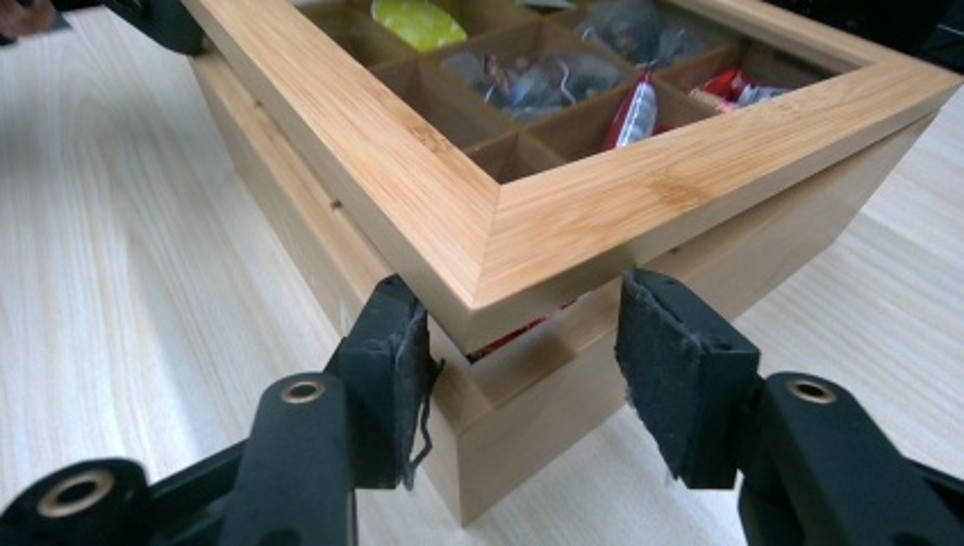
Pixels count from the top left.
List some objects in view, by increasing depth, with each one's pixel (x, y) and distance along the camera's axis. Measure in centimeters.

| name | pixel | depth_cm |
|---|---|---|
| wooden box | [369, 155] | 11.3 |
| red candy packet | [635, 119] | 18.2 |
| red candy packet | [733, 89] | 21.8 |
| clear plastic bag | [526, 89] | 21.9 |
| clear plastic bag | [678, 42] | 24.4 |

